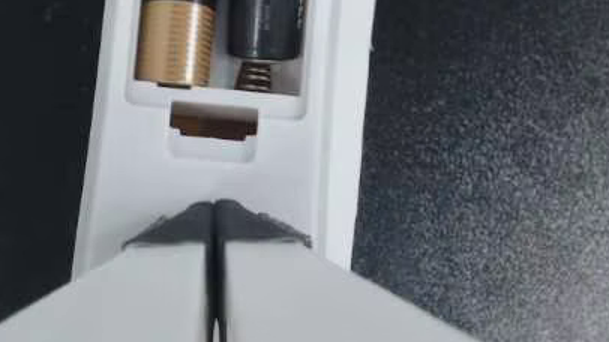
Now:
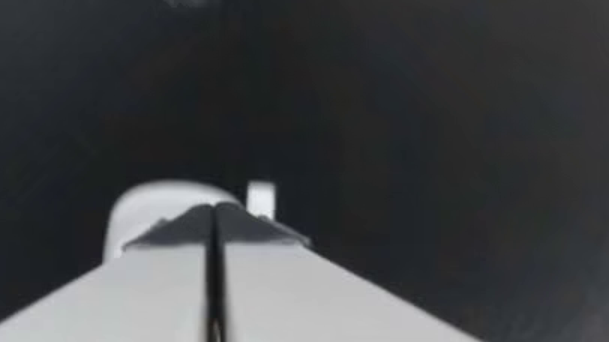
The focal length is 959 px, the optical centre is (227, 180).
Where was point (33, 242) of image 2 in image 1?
out of view
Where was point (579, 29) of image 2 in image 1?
out of view
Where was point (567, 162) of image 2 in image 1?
out of view
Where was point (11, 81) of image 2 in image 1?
out of view
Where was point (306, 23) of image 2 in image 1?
out of view
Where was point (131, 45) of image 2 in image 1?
out of view
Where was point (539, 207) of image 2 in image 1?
out of view
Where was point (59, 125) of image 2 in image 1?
out of view
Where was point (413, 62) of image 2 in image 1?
out of view
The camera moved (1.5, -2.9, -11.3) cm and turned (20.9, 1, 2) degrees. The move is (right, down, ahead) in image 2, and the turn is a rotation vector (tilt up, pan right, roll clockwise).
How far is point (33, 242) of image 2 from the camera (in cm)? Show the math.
Match in image 1: out of view, so can't triangulate
Estimated depth ≈ 33.6 cm
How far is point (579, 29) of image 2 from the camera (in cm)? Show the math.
Match in image 1: out of view, so can't triangulate
Estimated depth ≈ 37.7 cm
